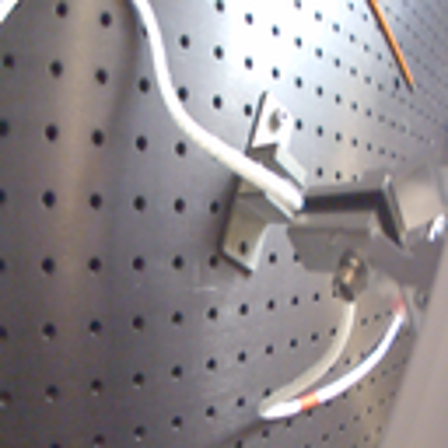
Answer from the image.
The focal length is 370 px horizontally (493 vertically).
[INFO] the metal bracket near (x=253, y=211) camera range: 23.9 centimeters.
